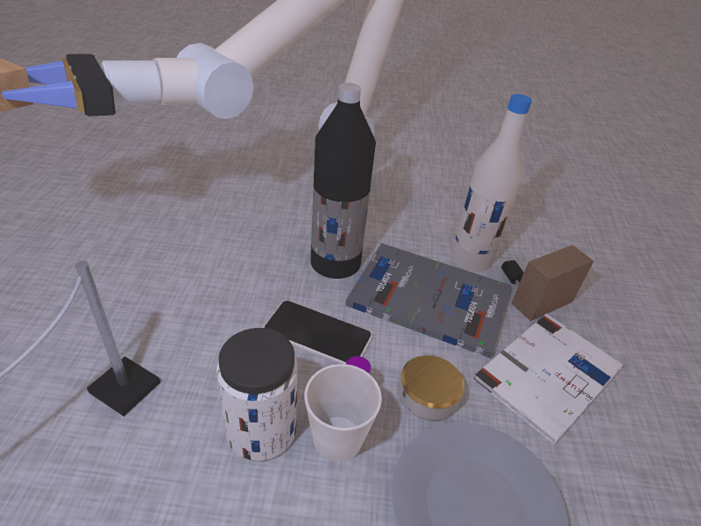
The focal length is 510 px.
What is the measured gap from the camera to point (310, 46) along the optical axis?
1694mm

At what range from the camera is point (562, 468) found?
629mm

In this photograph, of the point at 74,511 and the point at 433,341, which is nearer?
the point at 74,511

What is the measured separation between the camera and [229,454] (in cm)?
60.8

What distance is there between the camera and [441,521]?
56.5 cm

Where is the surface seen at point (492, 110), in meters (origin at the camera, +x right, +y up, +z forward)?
(0.396, 0.425, 1.422)

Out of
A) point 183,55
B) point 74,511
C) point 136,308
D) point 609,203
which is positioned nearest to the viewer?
point 74,511

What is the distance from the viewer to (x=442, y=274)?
0.862 meters

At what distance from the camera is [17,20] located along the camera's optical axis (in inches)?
65.22

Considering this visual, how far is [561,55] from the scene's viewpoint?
72.34 inches

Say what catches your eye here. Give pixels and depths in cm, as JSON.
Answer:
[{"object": "book", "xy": [432, 299], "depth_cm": 81.6}, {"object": "box", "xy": [551, 281], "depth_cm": 76.3}, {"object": "bottle", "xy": [492, 193], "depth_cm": 79.2}, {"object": "plug", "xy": [513, 272], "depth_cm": 87.3}]

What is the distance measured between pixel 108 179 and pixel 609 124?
50.85 inches

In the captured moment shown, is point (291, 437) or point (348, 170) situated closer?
point (291, 437)

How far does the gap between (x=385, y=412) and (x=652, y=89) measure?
1.552 m

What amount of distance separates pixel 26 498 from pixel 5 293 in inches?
13.69

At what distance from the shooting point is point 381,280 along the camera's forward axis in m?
0.840

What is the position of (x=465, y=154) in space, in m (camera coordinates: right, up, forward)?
(0.276, 0.259, 1.218)

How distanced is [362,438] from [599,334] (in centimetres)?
45.1
